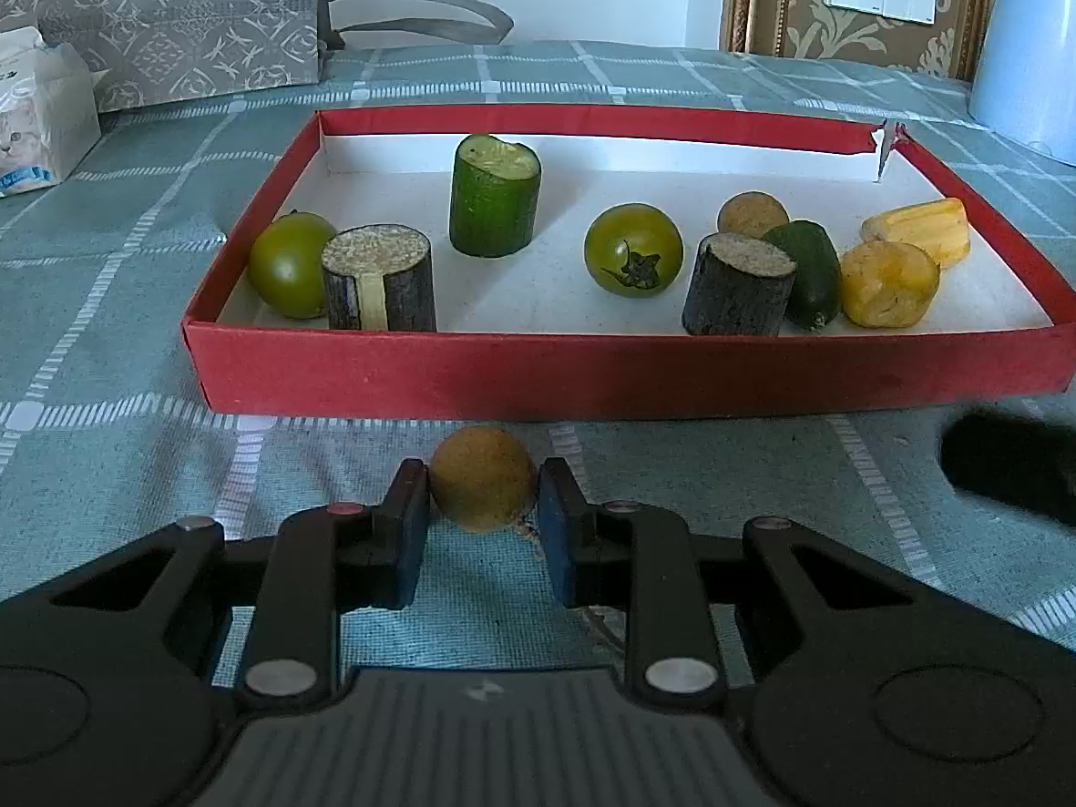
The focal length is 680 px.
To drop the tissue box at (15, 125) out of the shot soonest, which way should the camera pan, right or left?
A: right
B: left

A

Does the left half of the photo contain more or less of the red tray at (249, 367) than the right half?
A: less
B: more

B

